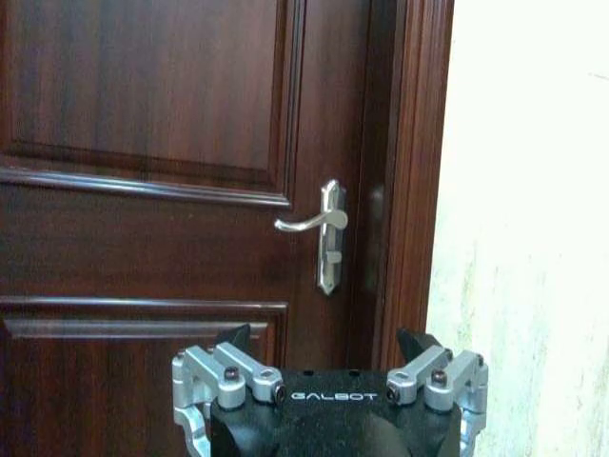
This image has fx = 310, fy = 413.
Tell me how far into the scene the silver door handle near (324,229) sits, measured from the camera.
(A) 103.4 centimetres
(B) 52.3 centimetres
B
Tell me how far into the scene the point at (404,303) sits, measured from the camera.
(A) 215.3 centimetres
(B) 469.8 centimetres
(C) 45.2 centimetres
(D) 98.7 centimetres
C
Tell me how far into the scene the point at (247,66) sits, measured from the camera.
(A) 94.8 centimetres
(B) 49.4 centimetres
B
Tell me how far into the scene the point at (28,434) sits, measured from the camera.
(A) 45.3 centimetres
(B) 27.7 centimetres
(C) 74.1 centimetres
A
Tell me how far into the scene the point at (191,42) sits, measured from the camera.
(A) 47.3 centimetres
(B) 87.7 centimetres
A
